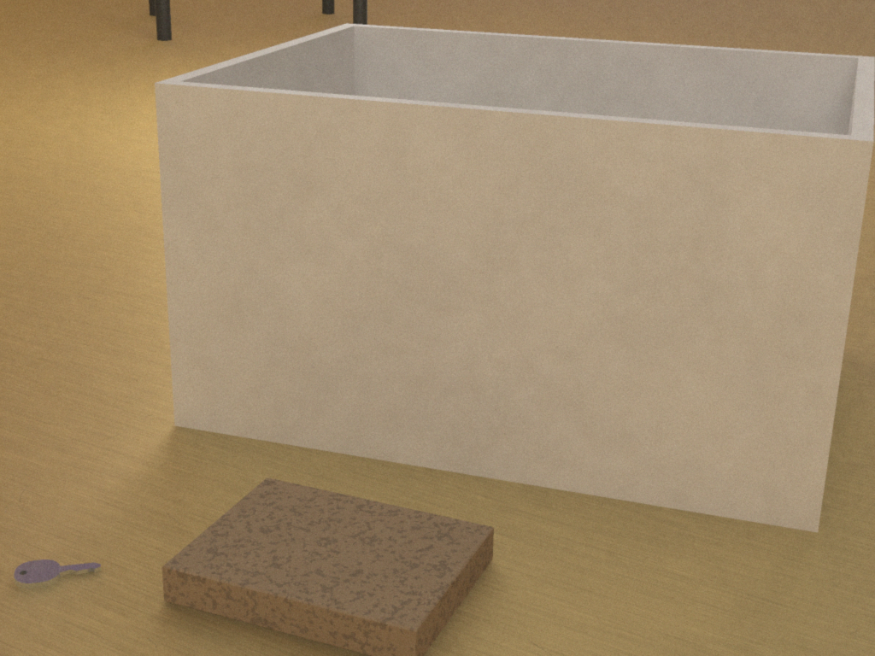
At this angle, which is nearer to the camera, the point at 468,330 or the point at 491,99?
the point at 468,330

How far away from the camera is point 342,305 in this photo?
2.461 ft

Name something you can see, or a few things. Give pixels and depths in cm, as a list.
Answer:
- box [332, 568]: 62.1 cm

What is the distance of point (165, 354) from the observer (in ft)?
3.06

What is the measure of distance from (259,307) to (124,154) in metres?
0.83

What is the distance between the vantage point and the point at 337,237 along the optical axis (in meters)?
0.74

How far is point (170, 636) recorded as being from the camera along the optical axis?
1.968 feet

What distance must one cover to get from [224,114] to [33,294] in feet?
1.29

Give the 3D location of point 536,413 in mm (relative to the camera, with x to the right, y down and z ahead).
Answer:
(57, 50, 734)

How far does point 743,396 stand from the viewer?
692 mm

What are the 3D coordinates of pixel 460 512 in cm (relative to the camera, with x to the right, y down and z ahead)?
(1.3, 10.5, 71.7)

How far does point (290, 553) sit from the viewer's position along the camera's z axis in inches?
24.90

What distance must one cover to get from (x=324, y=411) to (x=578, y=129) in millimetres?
238

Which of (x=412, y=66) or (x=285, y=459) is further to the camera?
(x=412, y=66)

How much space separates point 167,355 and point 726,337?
431mm

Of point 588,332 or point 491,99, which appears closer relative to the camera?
point 588,332

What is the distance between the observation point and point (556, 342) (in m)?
0.72

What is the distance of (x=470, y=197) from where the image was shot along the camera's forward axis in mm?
703
